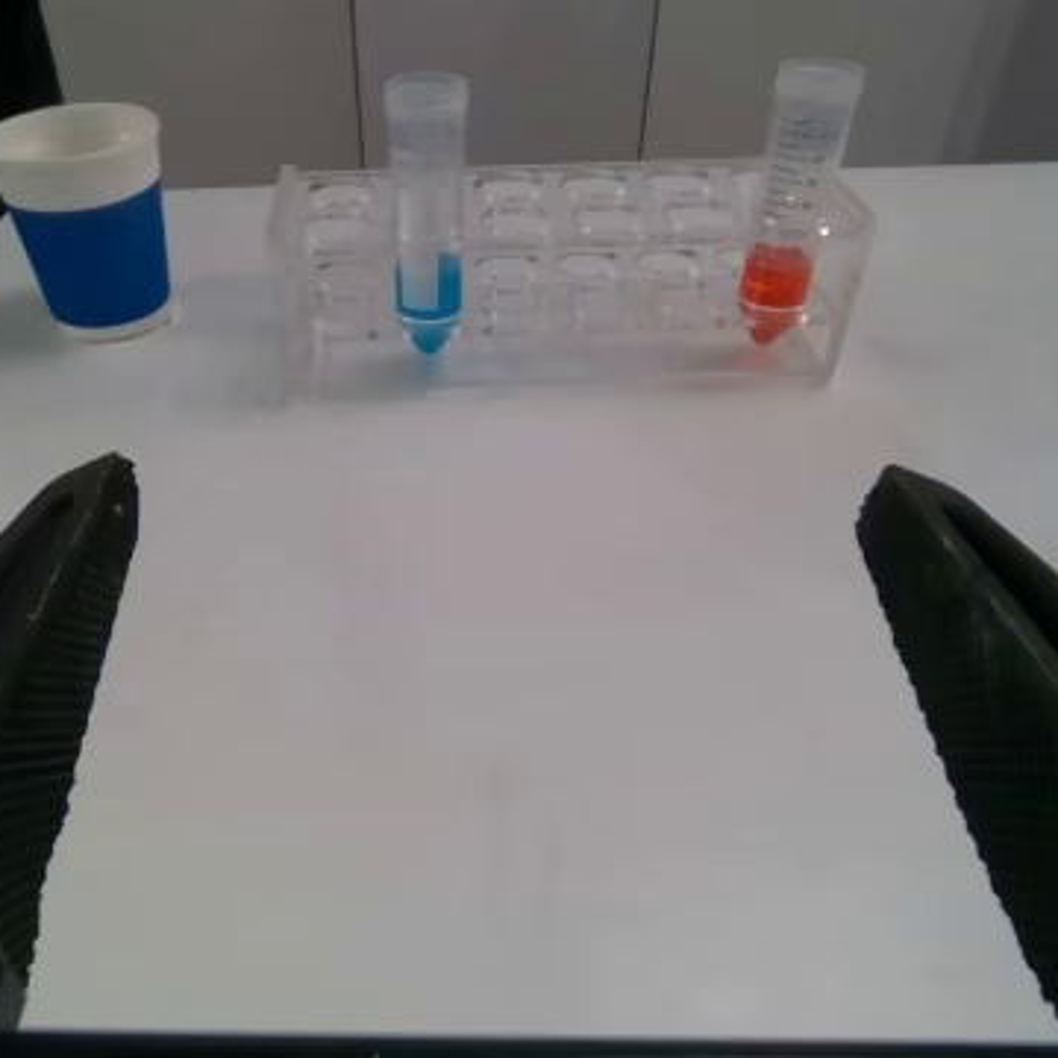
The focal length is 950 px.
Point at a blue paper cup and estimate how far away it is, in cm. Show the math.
Pixel: (69, 210)
Edges: (65, 107), (82, 339)
Span in the image = √((82 − 65)² + (339 − 107)²) = 233 px
Physical span ≈ 10.8 cm
Distance = focal length × physical span / span in the image = 950 × 10.8 / 233 = 44.0 cm
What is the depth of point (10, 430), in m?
0.406
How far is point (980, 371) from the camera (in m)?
0.415
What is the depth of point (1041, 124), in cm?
121.1
